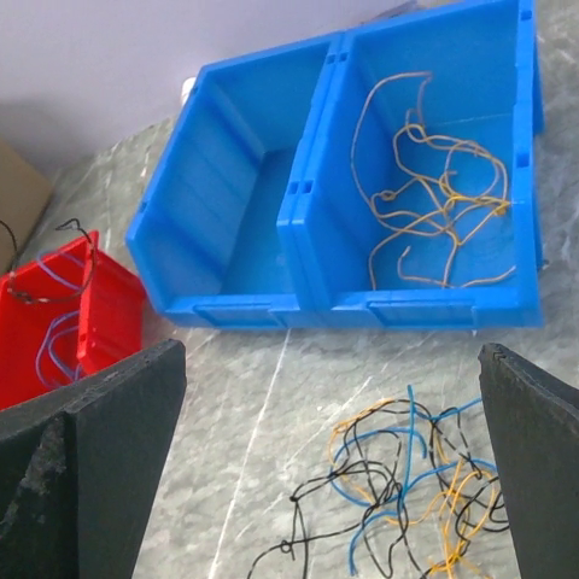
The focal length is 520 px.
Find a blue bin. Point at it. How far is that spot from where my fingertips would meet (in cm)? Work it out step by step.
Where the fingertips would meet: pixel (329, 353), depth ≈ 14.9 cm
Blue bin: pixel (466, 41), depth ≈ 41.5 cm
Forward = object depth − fingertip depth = 41.5 − 14.9 = 26.6 cm
Right of the fingertips ≈ 9.9 cm
Down from the fingertips ≈ -21.4 cm
Straight-line distance = √(forward² + right² + down²) = √(26.6² + 9.9² + (-21.4)²) = 35.5 cm
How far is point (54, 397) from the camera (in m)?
0.099
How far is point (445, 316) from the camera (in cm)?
35.2
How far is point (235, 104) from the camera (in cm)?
51.5
